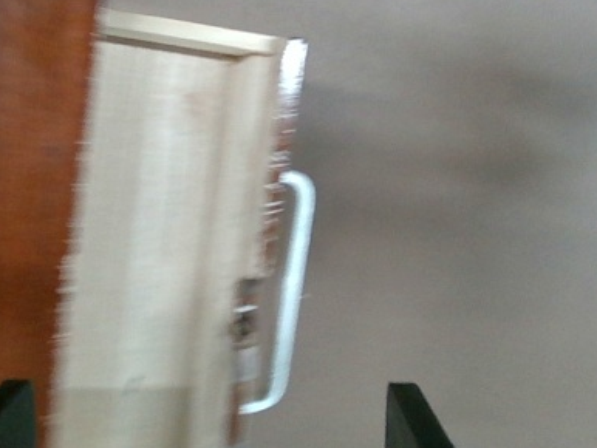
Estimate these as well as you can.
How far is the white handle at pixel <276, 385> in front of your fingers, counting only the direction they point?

around 242mm

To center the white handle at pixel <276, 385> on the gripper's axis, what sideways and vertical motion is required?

29mm to the right; 96mm down

